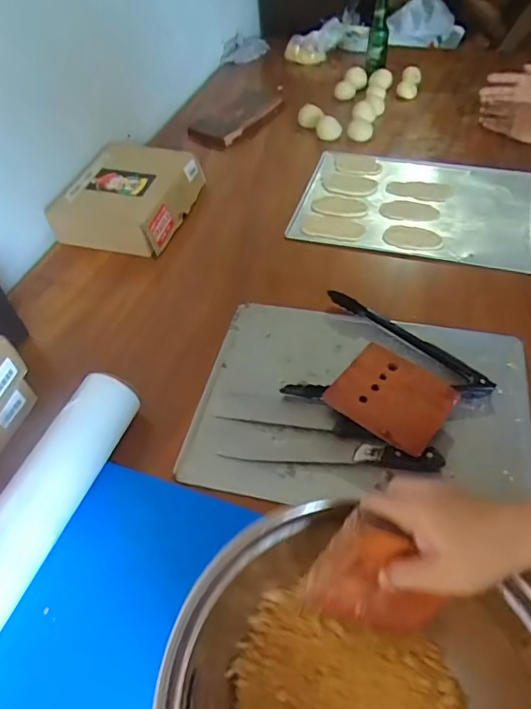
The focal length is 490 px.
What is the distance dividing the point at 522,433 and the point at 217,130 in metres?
1.06

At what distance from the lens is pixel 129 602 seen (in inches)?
22.43

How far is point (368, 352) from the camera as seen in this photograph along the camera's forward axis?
0.70 m

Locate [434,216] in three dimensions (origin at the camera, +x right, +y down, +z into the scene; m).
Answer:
(0.341, -0.279, 0.990)

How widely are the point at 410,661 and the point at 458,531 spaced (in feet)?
0.61

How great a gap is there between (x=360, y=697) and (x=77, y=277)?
31.94 inches

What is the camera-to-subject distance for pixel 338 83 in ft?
4.40

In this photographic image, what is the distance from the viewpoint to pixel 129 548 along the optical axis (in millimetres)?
600

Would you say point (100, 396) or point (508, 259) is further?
point (508, 259)

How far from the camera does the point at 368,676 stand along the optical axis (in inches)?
17.96

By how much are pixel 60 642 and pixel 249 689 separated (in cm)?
22.6

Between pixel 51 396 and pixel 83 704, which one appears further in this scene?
pixel 51 396

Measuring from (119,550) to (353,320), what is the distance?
0.48 m

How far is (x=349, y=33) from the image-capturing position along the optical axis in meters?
1.53

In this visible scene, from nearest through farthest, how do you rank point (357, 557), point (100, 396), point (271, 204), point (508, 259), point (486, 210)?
point (357, 557) → point (100, 396) → point (508, 259) → point (486, 210) → point (271, 204)

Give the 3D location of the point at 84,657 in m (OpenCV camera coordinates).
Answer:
(-0.196, 0.327, 0.528)

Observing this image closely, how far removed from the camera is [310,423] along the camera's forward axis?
67.3 cm

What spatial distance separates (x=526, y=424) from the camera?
2.182 ft

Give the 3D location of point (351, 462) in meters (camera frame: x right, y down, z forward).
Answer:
(0.112, 0.139, 0.632)

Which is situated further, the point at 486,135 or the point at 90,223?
the point at 486,135

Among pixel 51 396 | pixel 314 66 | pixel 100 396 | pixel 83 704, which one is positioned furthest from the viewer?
pixel 314 66

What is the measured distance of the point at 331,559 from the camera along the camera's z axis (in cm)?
41.7

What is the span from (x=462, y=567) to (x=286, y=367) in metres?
0.43
